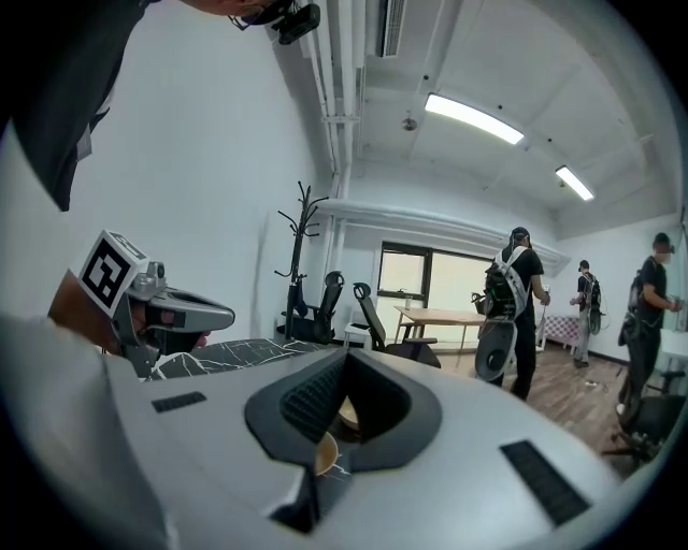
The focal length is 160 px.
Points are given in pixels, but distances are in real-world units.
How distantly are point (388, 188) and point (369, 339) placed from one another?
2.423 metres

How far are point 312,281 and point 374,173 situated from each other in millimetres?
2035

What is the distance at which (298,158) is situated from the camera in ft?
5.258

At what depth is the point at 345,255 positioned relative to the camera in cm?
251.2

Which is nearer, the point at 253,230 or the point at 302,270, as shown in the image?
the point at 253,230

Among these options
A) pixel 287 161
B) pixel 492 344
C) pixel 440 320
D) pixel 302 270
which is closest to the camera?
pixel 492 344

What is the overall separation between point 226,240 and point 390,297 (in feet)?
8.002

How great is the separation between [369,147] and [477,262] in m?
2.939

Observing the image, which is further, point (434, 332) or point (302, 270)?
point (434, 332)

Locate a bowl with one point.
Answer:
(327, 456)

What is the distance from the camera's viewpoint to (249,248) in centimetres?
108.2

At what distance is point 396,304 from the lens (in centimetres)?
266.7

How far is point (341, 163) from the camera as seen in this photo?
222.0cm

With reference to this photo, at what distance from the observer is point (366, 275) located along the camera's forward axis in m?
2.477

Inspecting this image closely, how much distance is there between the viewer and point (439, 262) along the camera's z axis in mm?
2695

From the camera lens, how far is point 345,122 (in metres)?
1.436

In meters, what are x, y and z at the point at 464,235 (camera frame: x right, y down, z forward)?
(1.971, -0.587, 2.371)

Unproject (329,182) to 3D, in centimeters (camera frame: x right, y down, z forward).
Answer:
(-31.6, -143.1, 241.3)
